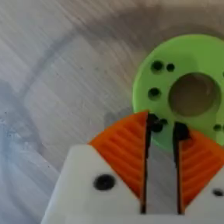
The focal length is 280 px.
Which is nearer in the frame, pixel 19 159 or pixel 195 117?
pixel 195 117

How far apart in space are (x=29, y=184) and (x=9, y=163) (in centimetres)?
2.4

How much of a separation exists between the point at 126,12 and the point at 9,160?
0.151 meters

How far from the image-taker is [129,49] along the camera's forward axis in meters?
0.211

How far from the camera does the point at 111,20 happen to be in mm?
207

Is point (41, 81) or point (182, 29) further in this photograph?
point (41, 81)

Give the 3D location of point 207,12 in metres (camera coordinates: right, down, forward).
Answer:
(0.068, -0.071, 0.196)

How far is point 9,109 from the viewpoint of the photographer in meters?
0.236

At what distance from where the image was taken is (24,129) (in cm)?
23.9

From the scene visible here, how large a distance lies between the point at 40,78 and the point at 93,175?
11.3 centimetres

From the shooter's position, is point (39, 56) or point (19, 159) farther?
point (19, 159)

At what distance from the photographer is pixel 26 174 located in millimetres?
250

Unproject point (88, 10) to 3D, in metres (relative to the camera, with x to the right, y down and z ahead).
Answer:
(-0.016, -0.072, 0.207)

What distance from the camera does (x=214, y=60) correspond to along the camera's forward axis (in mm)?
189

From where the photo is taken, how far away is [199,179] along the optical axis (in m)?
0.134

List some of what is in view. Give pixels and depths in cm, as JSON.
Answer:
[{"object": "lime-green disc", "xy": [194, 95], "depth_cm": 21.0}]

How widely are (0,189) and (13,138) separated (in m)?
0.048

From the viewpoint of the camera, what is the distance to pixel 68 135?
23.5 centimetres
